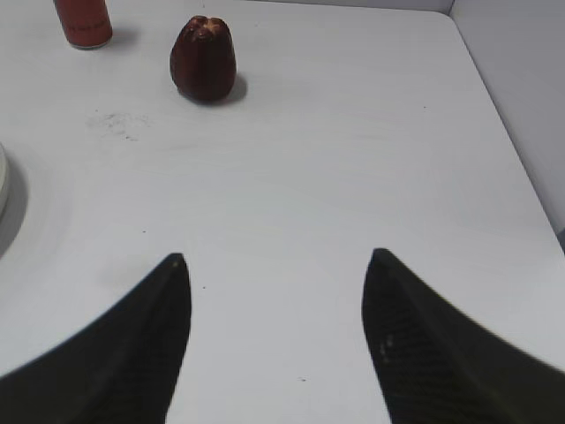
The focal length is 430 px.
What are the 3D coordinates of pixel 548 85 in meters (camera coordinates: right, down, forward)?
(0.239, -0.100, 0.396)

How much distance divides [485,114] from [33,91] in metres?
0.503

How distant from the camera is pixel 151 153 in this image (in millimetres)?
432

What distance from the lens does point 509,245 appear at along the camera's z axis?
358 mm

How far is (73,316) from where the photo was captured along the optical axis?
0.329 metres

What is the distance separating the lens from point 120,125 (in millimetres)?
458

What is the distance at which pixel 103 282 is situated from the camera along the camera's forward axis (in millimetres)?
344

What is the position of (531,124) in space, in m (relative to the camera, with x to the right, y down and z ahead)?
(0.239, -0.070, 0.424)

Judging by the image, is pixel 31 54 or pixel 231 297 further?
pixel 31 54

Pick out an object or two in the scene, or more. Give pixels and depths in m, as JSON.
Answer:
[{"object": "plate", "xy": [3, 181], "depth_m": 0.368}]

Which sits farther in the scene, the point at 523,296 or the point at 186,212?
the point at 186,212

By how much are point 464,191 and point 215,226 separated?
22.7 cm

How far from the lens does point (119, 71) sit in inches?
20.46

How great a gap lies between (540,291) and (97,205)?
0.373 m

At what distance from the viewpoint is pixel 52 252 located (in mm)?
362

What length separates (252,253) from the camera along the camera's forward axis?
1.175 feet

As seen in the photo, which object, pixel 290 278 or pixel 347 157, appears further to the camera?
pixel 347 157

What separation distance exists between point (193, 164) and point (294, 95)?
14.7 cm
